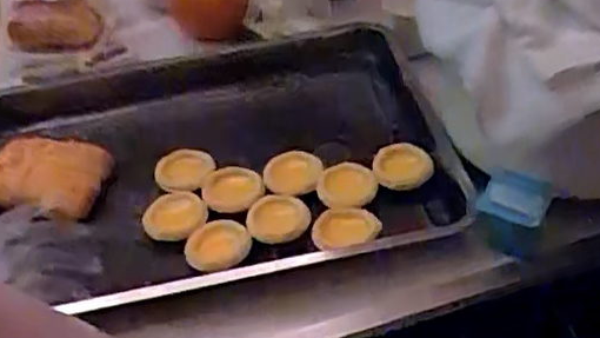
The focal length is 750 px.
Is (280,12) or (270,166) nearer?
(270,166)

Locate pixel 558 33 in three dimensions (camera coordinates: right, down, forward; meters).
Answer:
(0.266, -0.139, 0.754)

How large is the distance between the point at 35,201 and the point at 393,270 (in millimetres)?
426

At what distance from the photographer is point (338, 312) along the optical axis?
712mm

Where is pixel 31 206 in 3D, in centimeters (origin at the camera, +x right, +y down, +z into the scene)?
(-30.1, 4.2, 86.7)

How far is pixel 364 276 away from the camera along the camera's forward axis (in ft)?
2.44

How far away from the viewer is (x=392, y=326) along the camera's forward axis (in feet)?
2.31

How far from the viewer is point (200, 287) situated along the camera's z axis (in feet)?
2.41

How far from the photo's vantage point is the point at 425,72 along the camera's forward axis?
3.286 ft

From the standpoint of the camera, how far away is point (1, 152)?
929 millimetres

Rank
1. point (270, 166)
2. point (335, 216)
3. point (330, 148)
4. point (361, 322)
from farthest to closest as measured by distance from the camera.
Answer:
point (330, 148) > point (270, 166) > point (335, 216) > point (361, 322)

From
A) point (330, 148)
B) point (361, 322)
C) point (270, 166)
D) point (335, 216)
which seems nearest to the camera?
point (361, 322)

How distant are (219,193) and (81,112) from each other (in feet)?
1.22

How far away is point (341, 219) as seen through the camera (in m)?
0.81

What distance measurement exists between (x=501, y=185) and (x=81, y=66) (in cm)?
70.1

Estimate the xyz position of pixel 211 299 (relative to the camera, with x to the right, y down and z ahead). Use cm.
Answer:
(-8.4, 12.5, 72.5)

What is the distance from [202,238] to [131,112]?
1.116ft

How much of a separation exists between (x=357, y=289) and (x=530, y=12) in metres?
0.32

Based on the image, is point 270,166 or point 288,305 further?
point 270,166

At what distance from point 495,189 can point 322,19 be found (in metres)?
0.43

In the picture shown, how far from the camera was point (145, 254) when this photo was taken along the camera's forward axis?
85.7 centimetres

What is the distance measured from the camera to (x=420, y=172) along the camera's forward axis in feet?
2.90

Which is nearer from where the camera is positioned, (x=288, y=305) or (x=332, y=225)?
(x=288, y=305)
